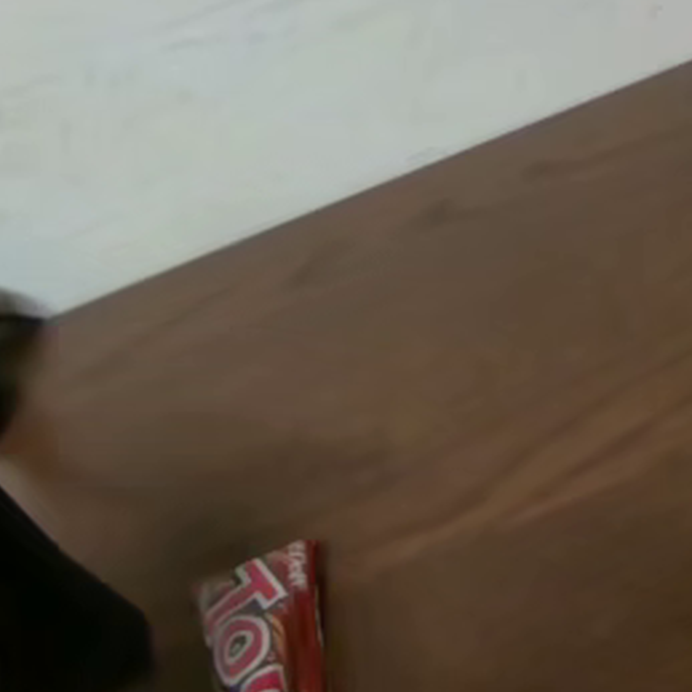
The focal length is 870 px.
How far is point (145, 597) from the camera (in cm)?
34.5
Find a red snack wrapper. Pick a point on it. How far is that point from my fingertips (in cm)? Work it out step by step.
Where the fingertips would meet: at (391, 608), depth ≈ 9.5 cm
Red snack wrapper: at (260, 618), depth ≈ 29.1 cm
Forward = object depth − fingertip depth = 29.1 − 9.5 = 19.6 cm
Right of the fingertips ≈ -4.4 cm
Down from the fingertips ≈ 7.6 cm
Straight-line distance = √(forward² + right² + down²) = √(19.6² + (-4.4)² + 7.6²) = 21.5 cm
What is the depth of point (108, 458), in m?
0.437
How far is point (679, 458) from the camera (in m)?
0.312
